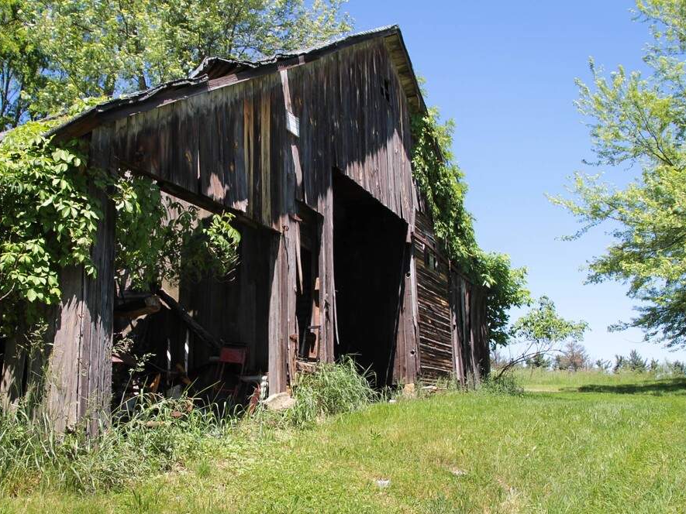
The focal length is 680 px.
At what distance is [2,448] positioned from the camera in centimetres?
541

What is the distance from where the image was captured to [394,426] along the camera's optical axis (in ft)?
26.7

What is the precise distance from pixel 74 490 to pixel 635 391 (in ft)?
60.5

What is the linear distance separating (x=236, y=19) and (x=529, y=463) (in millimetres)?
18998

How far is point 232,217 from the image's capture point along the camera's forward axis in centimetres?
825

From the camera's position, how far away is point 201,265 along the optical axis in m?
8.70

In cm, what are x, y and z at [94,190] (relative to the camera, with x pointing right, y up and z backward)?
(-233, 63, -633)

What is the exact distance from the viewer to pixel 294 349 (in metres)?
9.27

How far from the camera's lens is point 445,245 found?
15968mm

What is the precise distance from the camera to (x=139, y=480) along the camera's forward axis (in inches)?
221

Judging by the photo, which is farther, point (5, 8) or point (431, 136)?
point (5, 8)

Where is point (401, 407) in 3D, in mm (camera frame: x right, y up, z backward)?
(826, -2146, -9721)

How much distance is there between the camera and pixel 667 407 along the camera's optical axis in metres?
11.8

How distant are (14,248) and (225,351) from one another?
424 cm

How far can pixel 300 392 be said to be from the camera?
352 inches

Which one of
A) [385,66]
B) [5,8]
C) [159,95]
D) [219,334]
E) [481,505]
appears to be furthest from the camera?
[5,8]

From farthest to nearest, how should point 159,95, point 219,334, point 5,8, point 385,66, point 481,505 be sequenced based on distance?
point 5,8 > point 385,66 > point 219,334 > point 159,95 > point 481,505

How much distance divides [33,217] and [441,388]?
1012 cm

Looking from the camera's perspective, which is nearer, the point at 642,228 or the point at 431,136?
the point at 431,136

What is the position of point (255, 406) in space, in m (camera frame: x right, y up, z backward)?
(-1.14, -1.94, -8.84)

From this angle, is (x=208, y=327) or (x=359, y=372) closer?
(x=208, y=327)

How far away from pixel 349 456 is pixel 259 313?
359cm

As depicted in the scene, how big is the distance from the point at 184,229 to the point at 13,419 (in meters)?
2.95
